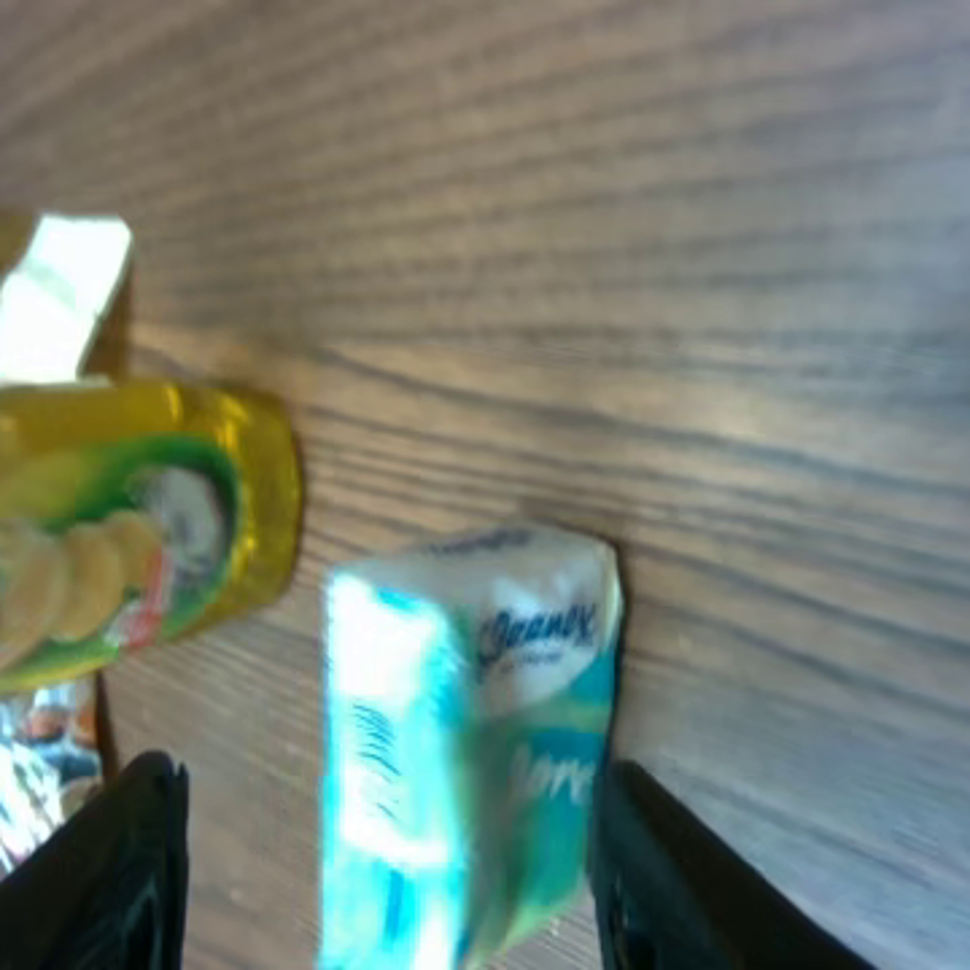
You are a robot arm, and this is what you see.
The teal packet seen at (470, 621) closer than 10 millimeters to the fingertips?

No

